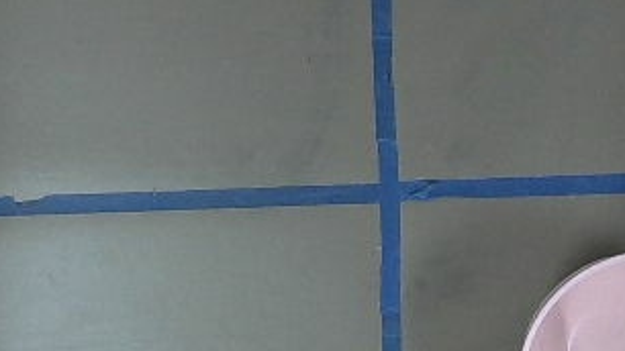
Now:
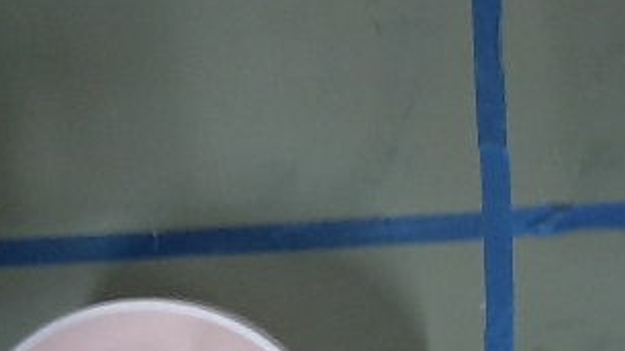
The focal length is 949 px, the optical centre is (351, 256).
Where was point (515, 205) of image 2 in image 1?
[402, 179]
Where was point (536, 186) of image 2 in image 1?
[416, 167]
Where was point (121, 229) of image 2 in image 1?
[131, 190]
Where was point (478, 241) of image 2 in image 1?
[376, 204]
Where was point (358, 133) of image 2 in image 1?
[295, 128]
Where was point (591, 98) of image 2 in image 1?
[452, 109]
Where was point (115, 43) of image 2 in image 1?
[131, 63]
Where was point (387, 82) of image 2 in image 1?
[315, 94]
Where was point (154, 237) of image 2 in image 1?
[154, 196]
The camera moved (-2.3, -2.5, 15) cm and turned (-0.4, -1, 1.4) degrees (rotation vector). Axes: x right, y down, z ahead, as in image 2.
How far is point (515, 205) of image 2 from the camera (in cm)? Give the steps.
Match in image 1: (402, 179)
Lens distortion: small
Corrected for the turn = (402, 179) rotated by (0.4, 1, -1.4) degrees = (417, 171)
Parallax in x = 417 - 515 = -98 px
Pixels from centre = 417 - 351 = 66 px
Depth = (focal length * move right - pixels from centre * move ahead) / parallax = (949 * (-2.3) - 66 * 15) / (-98) = (-2182.7 - 990) / (-98) = -3172.7 / (-98) = 32.4 cm
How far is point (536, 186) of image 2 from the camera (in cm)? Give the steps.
Match in image 1: (416, 167)
Lens distortion: small
Corrected for the turn = (416, 167) rotated by (0.4, 1, -1.4) degrees = (430, 158)
Parallax in x = 430 - 536 = -106 px
Pixels from centre = 430 - 351 = 79 px
Depth = (focal length * move right - pixels from centre * move ahead) / parallax = (949 * (-2.3) - 79 * 15) / (-106) = (-2182.7 - 1185) / (-106) = -3367.7 / (-106) = 31.8 cm
